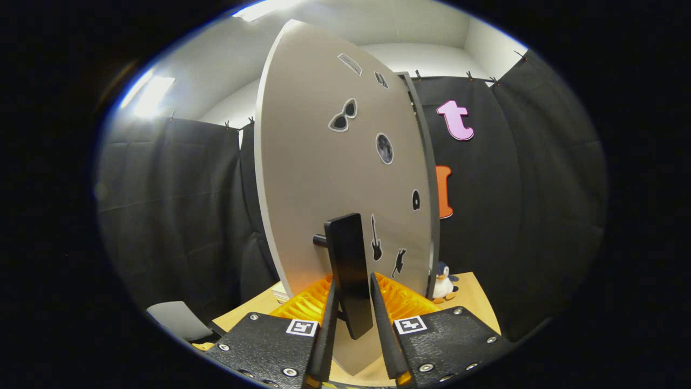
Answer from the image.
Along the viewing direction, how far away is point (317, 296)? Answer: It's about 4.2in away.
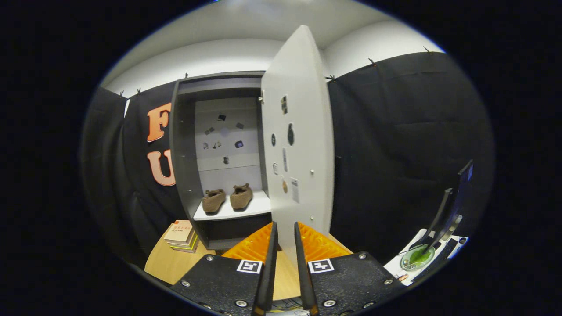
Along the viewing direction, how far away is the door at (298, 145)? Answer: It's about 9.7in away.
